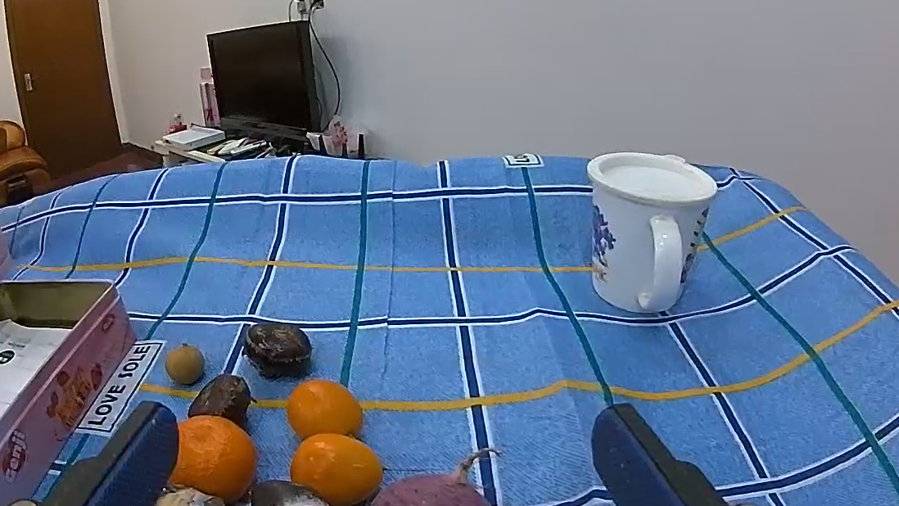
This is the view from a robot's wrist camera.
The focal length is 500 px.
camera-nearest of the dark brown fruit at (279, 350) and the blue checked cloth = dark brown fruit
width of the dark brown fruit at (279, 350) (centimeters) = 4.0
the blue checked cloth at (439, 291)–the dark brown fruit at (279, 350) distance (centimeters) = 14.0
